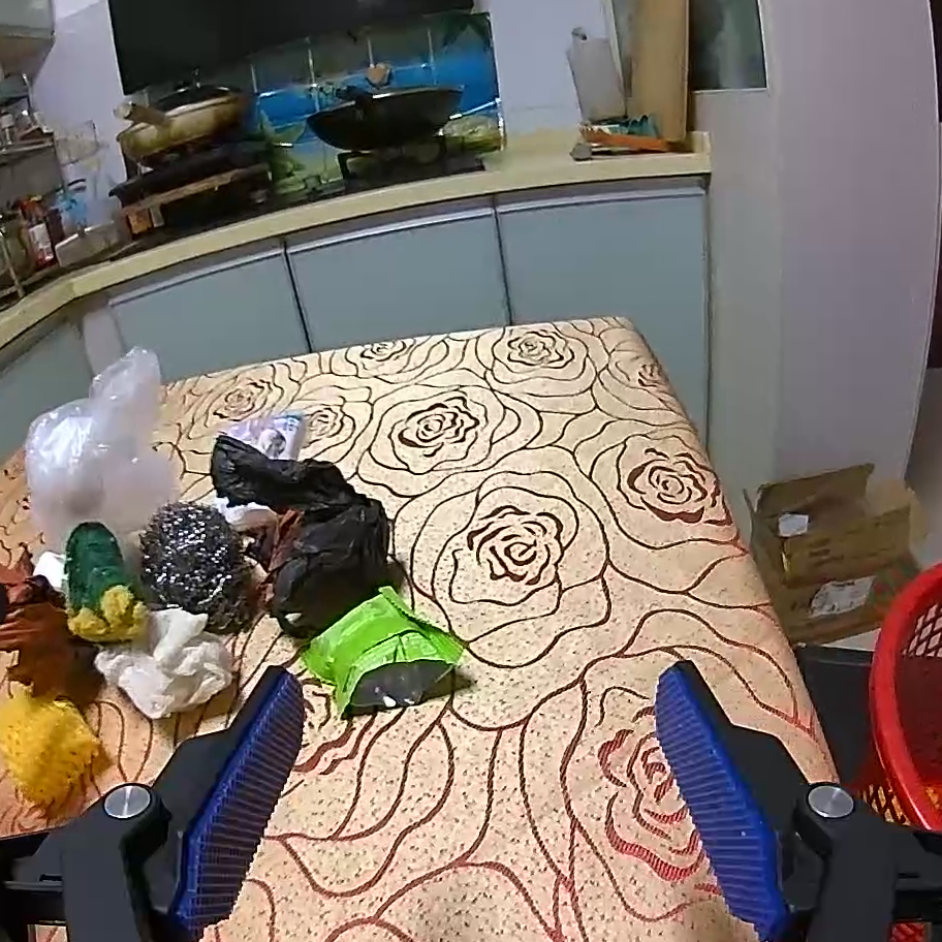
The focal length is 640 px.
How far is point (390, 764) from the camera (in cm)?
21.9
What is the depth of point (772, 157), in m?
0.727
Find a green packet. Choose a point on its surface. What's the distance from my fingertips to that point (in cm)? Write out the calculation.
Where the fingertips would meet: at (485, 693), depth: about 12.9 cm
Green packet: at (379, 653), depth: about 23.4 cm
Forward = object depth - fingertip depth = 23.4 - 12.9 = 10.5 cm
Right of the fingertips: about -3.9 cm
Down from the fingertips: about 1.4 cm
Straight-line distance = sqrt(forward^2 + right^2 + down^2) = sqrt(10.5^2 + (-3.9)^2 + 1.4^2) = 11.3 cm
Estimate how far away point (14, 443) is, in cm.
79.2
